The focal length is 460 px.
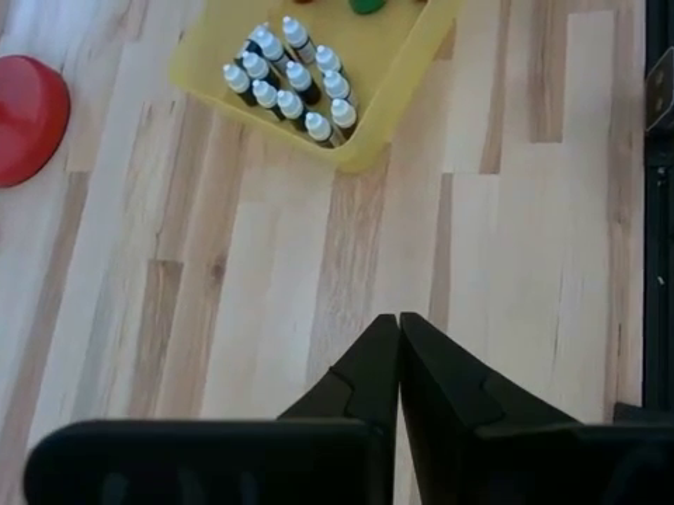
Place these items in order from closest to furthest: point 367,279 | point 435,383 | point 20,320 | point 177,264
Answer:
point 435,383, point 367,279, point 177,264, point 20,320

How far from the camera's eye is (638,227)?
306 millimetres

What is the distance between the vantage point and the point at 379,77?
0.395 m

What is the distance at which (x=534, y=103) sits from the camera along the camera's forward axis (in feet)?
1.141

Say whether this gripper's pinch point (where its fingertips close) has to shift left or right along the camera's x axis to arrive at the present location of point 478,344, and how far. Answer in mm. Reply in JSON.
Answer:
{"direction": "right", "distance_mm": 86}

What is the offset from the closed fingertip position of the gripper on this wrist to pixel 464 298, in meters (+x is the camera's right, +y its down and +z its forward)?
(0.079, 0.014, 0.223)

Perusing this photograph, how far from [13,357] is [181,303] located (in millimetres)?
193

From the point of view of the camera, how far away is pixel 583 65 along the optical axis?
1.123ft

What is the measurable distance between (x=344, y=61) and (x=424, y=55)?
0.254ft

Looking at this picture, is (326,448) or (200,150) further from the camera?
(200,150)

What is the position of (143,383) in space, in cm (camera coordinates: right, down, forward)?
(-16.7, 11.4, 40.0)

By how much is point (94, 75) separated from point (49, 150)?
9.5cm

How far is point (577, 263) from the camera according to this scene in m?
0.313

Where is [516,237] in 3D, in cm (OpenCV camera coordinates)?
(13.2, -1.1, 33.0)

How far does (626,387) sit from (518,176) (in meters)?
0.165

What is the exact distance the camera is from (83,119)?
49.5 centimetres

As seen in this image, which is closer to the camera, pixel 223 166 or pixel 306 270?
pixel 306 270

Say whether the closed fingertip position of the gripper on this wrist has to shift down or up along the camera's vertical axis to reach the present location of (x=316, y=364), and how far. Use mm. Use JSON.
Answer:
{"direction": "down", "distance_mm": 67}

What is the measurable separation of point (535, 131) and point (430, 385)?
12.78 inches

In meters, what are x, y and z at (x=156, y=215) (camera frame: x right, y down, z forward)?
(-0.170, -0.035, 0.437)

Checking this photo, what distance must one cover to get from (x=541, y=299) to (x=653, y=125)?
14.1cm

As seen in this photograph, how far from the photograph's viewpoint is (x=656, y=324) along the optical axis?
289 millimetres

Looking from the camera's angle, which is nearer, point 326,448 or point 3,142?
point 326,448

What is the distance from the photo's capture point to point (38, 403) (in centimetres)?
43.0

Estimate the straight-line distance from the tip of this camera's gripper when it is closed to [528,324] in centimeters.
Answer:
24.0

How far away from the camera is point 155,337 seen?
407 mm

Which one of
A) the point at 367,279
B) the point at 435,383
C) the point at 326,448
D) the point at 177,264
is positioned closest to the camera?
the point at 326,448
